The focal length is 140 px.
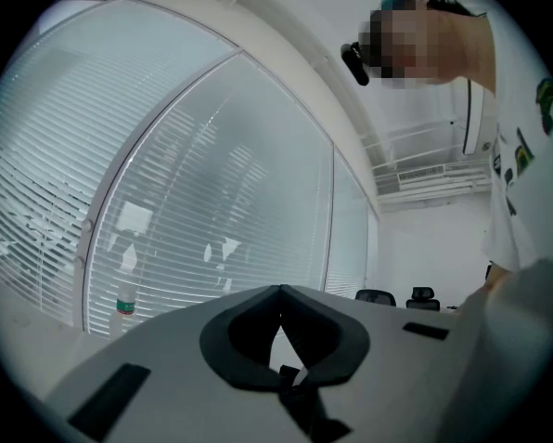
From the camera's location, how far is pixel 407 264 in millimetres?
2121

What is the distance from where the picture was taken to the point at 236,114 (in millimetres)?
565

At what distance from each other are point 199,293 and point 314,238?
686mm

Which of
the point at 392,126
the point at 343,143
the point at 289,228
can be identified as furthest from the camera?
the point at 392,126

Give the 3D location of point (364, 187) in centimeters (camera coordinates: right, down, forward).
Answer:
(132.5, -52.6, 187.7)

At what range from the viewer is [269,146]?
68.6 cm

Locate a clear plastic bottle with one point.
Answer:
(125,302)

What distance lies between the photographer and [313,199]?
89.5cm

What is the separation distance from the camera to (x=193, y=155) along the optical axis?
0.436 metres

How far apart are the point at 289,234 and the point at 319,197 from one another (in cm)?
41.6

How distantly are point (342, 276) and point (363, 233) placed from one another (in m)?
0.824

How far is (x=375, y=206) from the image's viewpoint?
7.786 feet

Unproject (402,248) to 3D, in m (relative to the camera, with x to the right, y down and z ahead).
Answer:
(2.634, 0.562, 2.300)

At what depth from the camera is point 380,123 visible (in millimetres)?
1744

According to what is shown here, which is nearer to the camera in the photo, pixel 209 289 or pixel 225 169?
pixel 209 289

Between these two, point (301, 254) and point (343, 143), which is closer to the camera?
point (301, 254)

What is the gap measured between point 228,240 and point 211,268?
0.120 metres

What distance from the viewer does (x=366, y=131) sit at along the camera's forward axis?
80.15 inches
